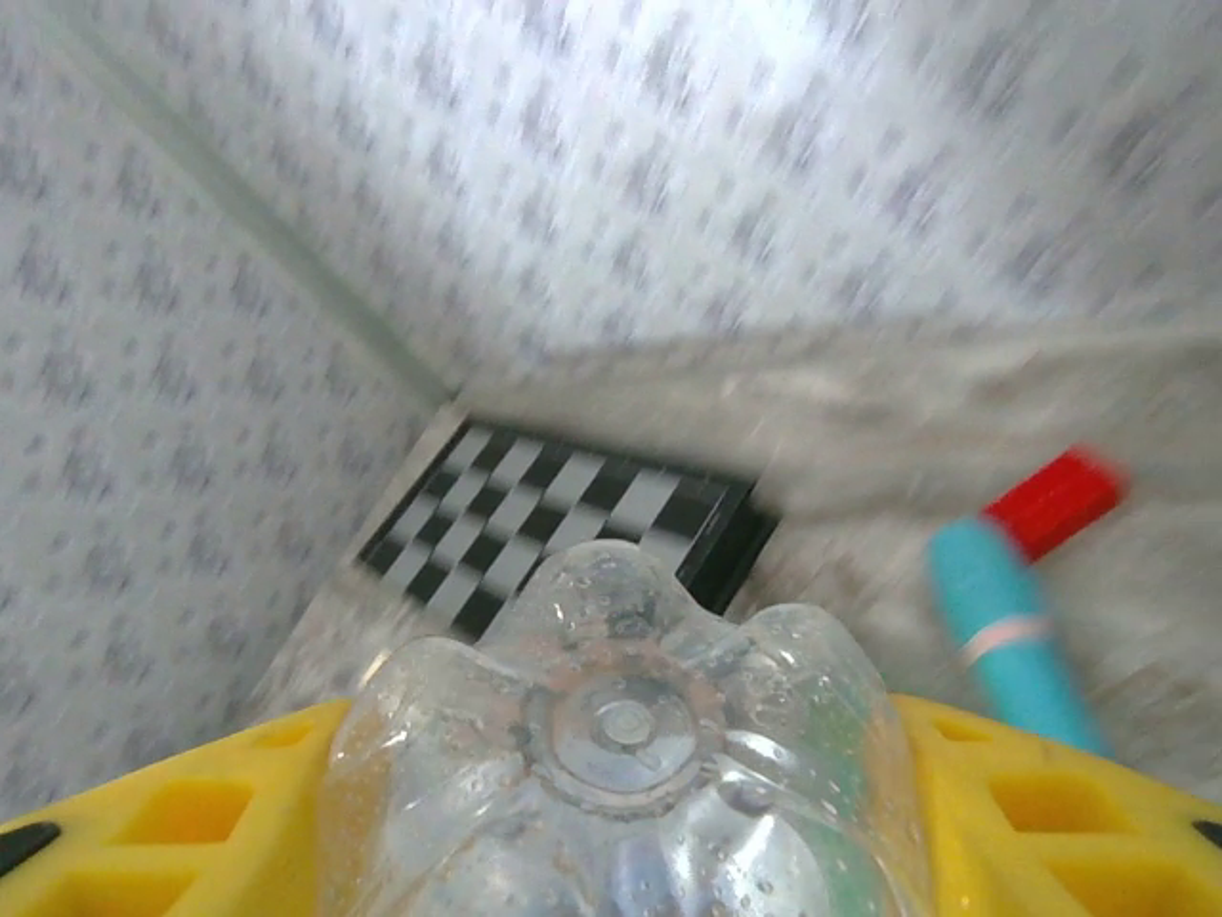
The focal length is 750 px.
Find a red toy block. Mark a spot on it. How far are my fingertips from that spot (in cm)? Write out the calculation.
Where the fingertips would meet: at (622, 741), depth ≈ 9.3 cm
Red toy block: at (1075, 488), depth ≈ 37.6 cm
Forward = object depth - fingertip depth = 37.6 - 9.3 = 28.3 cm
Right of the fingertips ≈ 23.4 cm
Down from the fingertips ≈ -2.1 cm
Straight-line distance = sqrt(forward^2 + right^2 + down^2) = sqrt(28.3^2 + 23.4^2 + (-2.1)^2) = 36.8 cm
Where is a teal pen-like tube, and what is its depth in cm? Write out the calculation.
Position in the image: (990, 600)
Opposite edges: (971, 664), (1050, 631)
Size in pixels = sqrt((1050 - 971)^2 + (664 - 631)^2) = 86 px
True size ≈ 3.7 cm
Distance = focal length * true size / size in pixels = 750 * 3.7 / 86 = 32.3 cm
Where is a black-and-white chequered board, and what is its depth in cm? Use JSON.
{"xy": [506, 497], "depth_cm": 61.0}
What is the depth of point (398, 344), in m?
0.866
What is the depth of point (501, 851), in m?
0.066
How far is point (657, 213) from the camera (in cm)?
56.0
